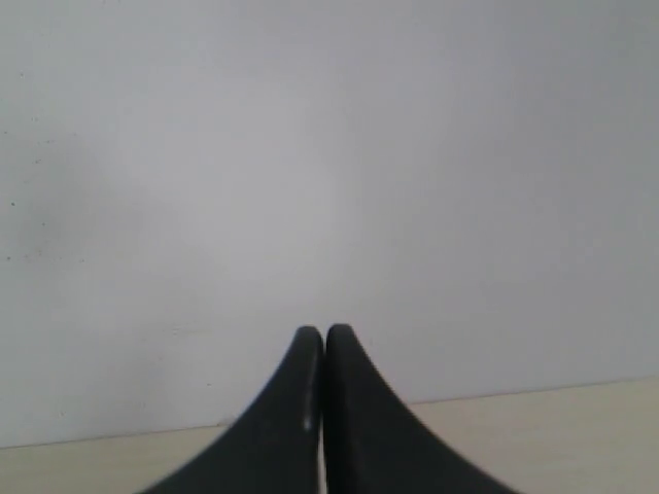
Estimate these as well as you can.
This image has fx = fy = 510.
Operator: Is it more than 200 millimeters from the camera to the wall at <331, 154>? Yes or no?
Robot: Yes
Operator: i need the depth for the spot at pixel <301, 98>
Reply in plain English.
Robot: It's about 533 millimeters away.
Operator: Determine the distance from the desk at <546, 423> to the spot at pixel <122, 224>. Reply in plain English.
Robot: I get 579 millimeters.
Operator: Give the depth of the spot at pixel <481, 208> relative to the camera. Reply in plain English.
Robot: The spot at pixel <481, 208> sits about 589 millimeters away.
